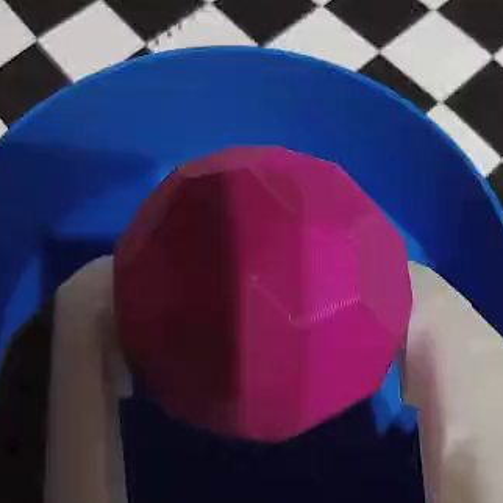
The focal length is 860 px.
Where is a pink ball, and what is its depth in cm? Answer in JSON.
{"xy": [264, 296], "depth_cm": 9.0}
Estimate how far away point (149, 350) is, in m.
0.10
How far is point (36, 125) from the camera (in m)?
0.15
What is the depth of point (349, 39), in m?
0.21
